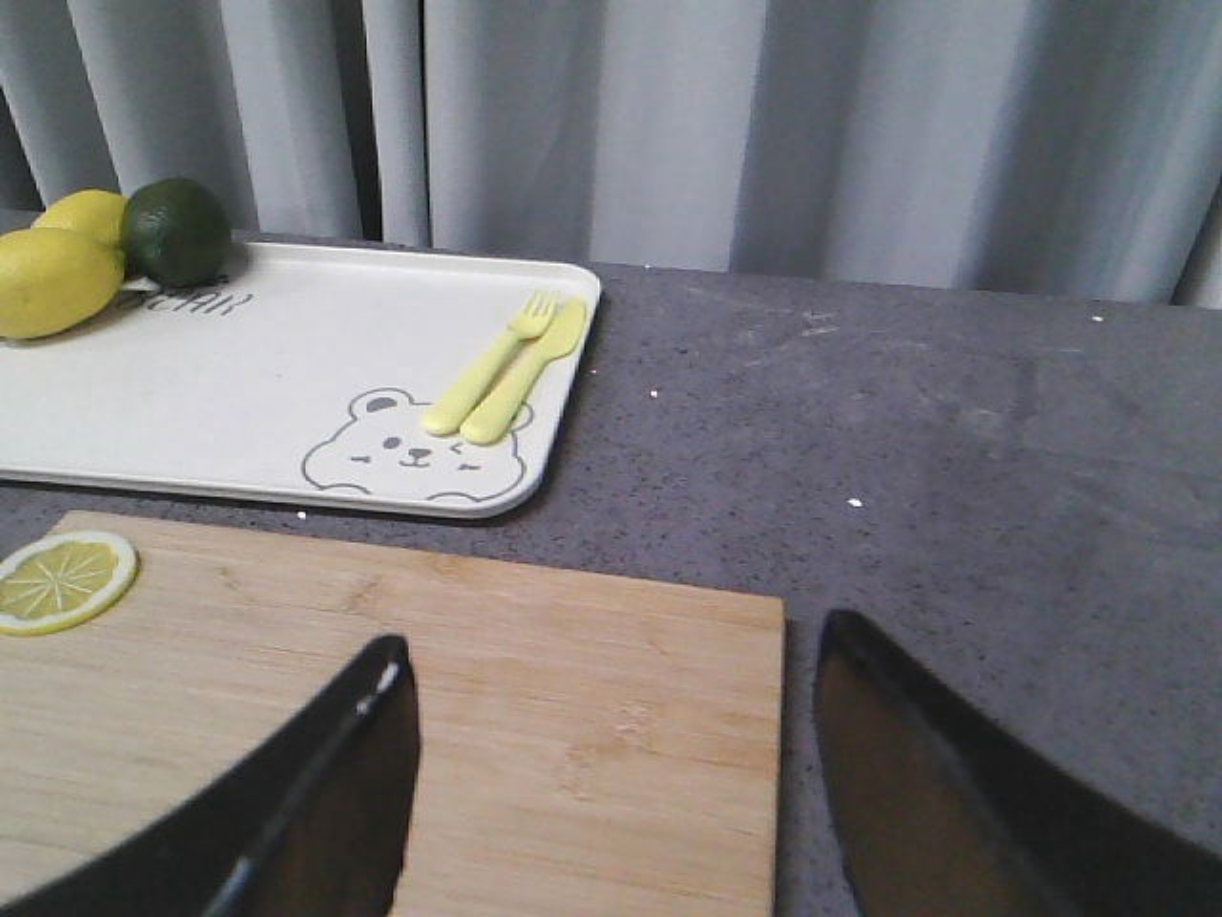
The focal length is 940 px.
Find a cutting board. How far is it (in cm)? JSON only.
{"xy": [600, 711], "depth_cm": 34.5}
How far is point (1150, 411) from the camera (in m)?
0.53
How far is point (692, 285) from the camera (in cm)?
65.5
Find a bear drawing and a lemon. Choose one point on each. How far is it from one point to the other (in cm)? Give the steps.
Bear drawing: pixel (384, 457), depth ≈ 49.0 cm
Lemon: pixel (62, 276), depth ≈ 56.1 cm
Difference in the image plane ≈ 23.2 cm
Depth difference = 56.1 − 49.0 = 7.1 cm
Distance = √(difference in the image plane² + depth difference²) = √(23.2² + 7.1²) = 24.3 cm
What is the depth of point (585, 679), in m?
0.36
